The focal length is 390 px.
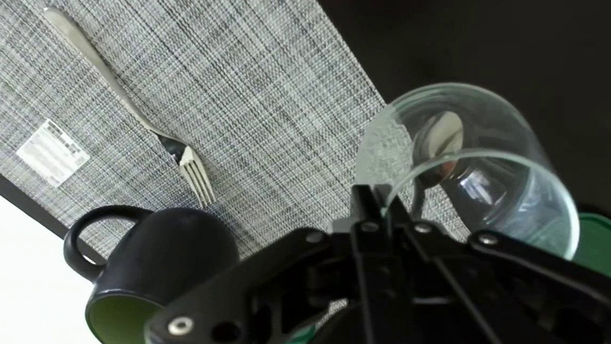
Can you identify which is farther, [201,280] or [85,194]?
[85,194]

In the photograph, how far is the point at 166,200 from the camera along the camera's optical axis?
0.36m

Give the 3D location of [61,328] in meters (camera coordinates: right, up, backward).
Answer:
(-0.318, -0.204, -0.507)

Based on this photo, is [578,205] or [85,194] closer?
[578,205]

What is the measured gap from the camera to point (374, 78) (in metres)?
0.27

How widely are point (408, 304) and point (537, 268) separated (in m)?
0.05

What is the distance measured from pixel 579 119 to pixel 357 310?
0.836 ft

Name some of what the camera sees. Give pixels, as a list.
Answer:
- spoon [439, 137]
- glass [497, 158]

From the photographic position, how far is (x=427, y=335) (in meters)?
0.09

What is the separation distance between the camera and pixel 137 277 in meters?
0.27

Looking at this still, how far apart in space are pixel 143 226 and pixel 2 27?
179mm

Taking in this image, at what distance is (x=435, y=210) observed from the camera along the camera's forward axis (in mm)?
320

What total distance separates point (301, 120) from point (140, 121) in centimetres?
12.5

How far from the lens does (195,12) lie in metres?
0.26

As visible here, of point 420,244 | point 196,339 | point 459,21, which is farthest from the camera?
point 459,21

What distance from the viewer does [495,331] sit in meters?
0.08

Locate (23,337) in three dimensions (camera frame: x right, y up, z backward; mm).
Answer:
(-387, -227, -534)

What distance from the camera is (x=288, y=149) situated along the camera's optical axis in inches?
12.26
